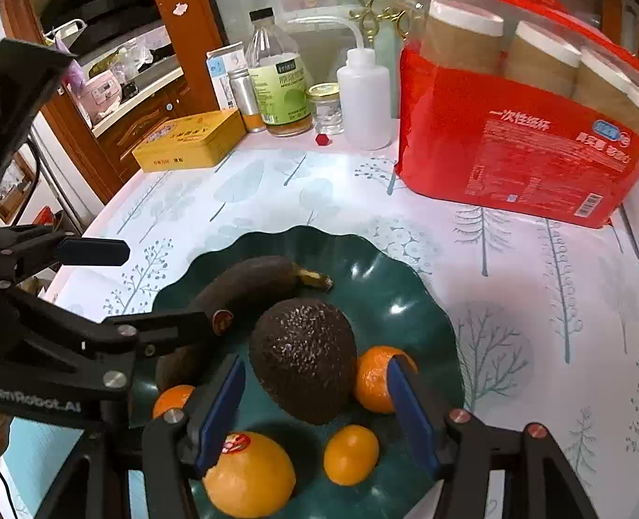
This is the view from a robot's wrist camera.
Measure the straight-line distance from the spot at (521, 158) to the spot at (159, 236). Answer in m.
=> 0.382 metres.
What's the z-distance of the spot at (177, 70) from the camera? Answer in m.
=> 1.112 metres.
Quick one: how much further out is the spot at (227, 49) than the spot at (332, 317)? Answer in m.
=> 0.215 metres.
Between the spot at (227, 49) and the spot at (332, 317), what's the distance? Answer in m.
=> 0.467 metres.
In terms of depth, which comes first from the camera: the spot at (521, 158) or the spot at (518, 104)?
=> The spot at (518, 104).
From the camera, how far is the spot at (159, 236)? Answer in m.
=> 0.300 metres.
Roughly how far is the spot at (177, 70) from the spot at (518, 104) in the actual scene? Answer in m.
=> 1.581 metres.
